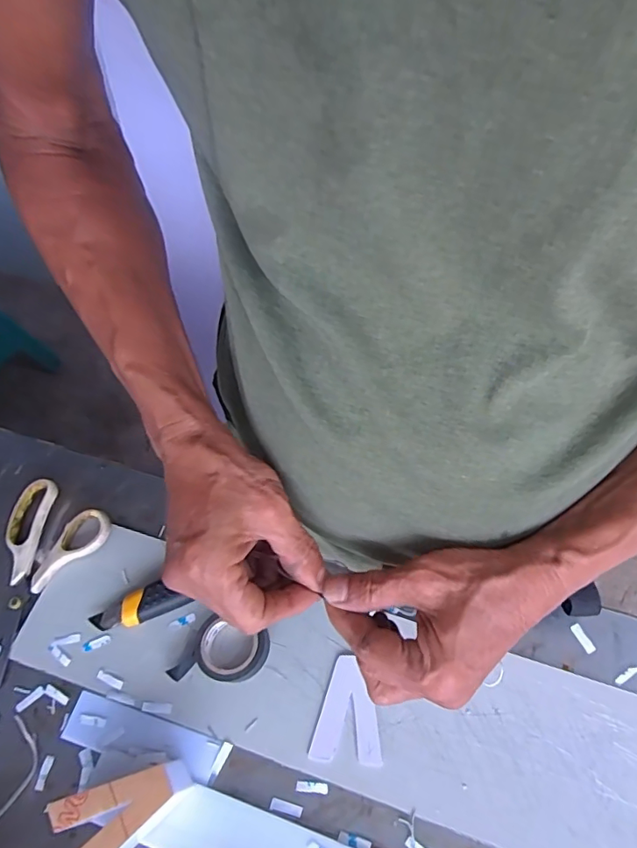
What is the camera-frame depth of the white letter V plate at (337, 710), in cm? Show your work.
Opposite edges: (341, 655), (380, 767)
Real size across the line of sight ≈ 9.7 cm
Size in pixels = √((380 − 341)² + (767 − 655)²) = 119 px
Focal length ≈ 510 px
Distance = focal length × real size / size in pixels = 510 × 9.7 / 119 = 41.6 cm
